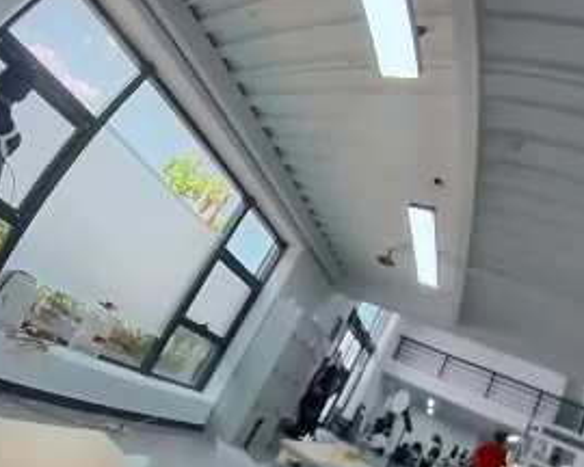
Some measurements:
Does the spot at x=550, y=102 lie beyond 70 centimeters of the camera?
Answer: Yes.
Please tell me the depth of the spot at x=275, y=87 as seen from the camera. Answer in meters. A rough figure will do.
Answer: Somewhere near 2.49 meters.
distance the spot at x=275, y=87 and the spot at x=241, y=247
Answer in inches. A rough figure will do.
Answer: They're about 72 inches apart.
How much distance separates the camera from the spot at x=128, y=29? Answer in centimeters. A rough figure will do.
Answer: Roughly 213 centimeters.
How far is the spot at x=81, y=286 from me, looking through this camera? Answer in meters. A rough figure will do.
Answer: Somewhere near 2.26 meters.
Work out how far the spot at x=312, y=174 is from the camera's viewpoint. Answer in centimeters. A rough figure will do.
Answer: Close to 324 centimeters.
